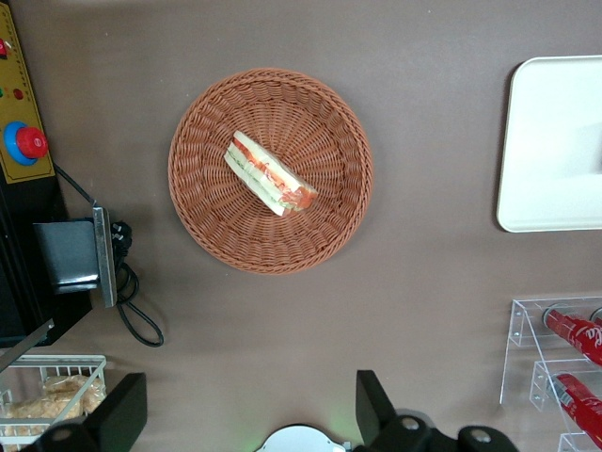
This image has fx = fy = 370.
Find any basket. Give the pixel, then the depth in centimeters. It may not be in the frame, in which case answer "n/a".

[202, 201], 56.4 cm

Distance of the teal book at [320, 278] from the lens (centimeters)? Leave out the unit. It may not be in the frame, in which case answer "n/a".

n/a

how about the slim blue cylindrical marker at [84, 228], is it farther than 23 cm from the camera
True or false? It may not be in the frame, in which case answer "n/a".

n/a

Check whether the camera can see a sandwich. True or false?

true

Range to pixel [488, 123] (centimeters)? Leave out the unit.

56.1

